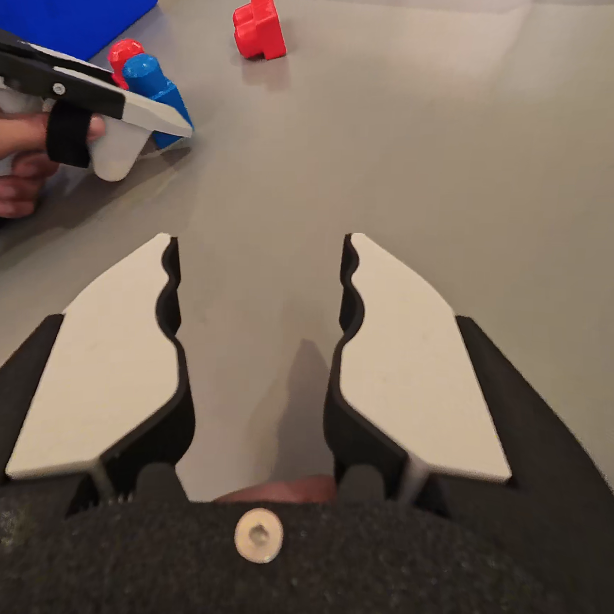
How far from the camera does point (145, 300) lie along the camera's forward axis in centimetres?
9.1

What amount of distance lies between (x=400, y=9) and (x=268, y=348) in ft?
1.09

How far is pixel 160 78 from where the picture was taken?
248 mm

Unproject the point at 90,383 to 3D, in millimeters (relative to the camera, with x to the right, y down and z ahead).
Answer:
(-41, 14, 71)

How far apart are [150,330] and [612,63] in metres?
0.34

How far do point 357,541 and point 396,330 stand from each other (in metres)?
0.05

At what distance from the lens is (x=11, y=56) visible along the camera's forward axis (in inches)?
6.97

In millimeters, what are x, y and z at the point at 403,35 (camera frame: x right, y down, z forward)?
(79, -227, 312)

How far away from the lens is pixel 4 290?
0.23 m

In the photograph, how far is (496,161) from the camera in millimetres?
235

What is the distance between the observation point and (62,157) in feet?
0.71

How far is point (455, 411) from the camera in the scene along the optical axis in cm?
7.5

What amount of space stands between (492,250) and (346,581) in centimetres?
19.1

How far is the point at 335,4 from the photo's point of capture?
0.35 m

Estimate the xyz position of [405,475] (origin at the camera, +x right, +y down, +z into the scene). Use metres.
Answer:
(0.015, 0.027, 0.069)

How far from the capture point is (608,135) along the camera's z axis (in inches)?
9.21
